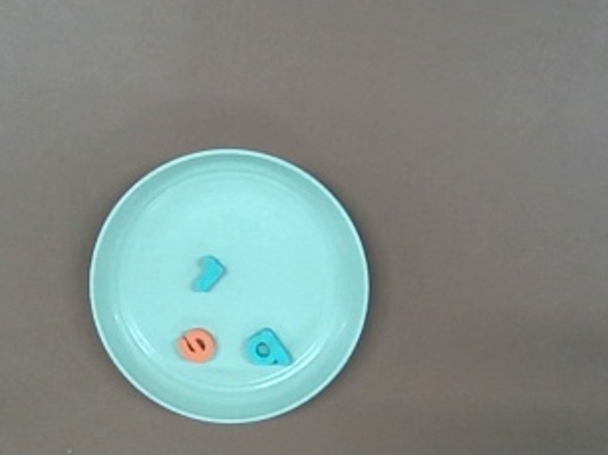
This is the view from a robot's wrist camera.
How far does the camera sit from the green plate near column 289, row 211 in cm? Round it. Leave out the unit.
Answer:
56
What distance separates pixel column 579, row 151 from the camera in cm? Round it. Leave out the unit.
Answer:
56
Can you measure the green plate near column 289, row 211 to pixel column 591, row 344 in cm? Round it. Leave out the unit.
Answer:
25
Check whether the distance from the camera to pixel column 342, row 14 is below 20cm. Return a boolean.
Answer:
False
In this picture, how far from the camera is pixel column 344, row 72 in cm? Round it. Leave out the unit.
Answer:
56
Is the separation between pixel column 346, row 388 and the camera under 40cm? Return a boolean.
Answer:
False
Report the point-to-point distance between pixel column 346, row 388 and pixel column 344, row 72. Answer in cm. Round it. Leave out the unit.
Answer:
23
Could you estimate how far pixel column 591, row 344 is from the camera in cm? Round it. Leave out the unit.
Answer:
58
